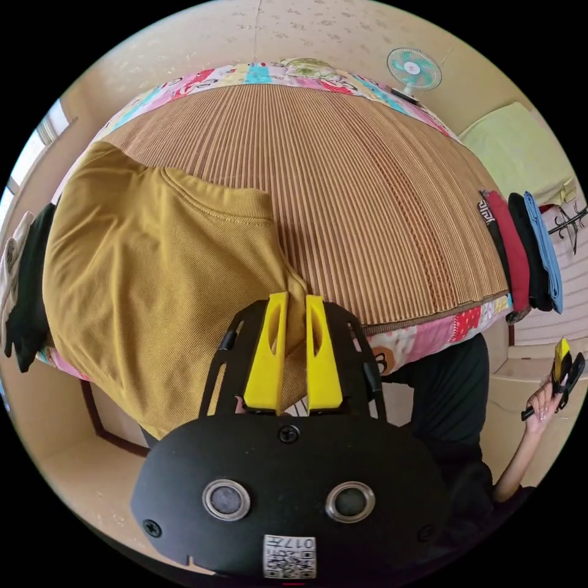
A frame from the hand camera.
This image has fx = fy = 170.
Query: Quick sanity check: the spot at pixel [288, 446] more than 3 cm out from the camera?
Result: yes
